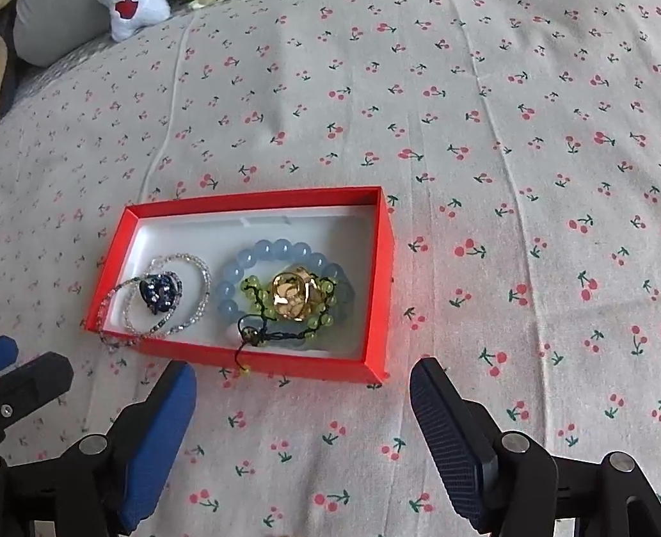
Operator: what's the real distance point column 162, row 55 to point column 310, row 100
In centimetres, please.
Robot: Approx. 21.6 cm
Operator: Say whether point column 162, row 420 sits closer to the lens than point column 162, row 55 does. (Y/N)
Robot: Y
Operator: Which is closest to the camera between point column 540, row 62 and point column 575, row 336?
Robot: Point column 575, row 336
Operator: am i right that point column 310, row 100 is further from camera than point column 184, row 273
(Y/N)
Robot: Y
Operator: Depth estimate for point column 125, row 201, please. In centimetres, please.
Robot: Approx. 32.5 cm
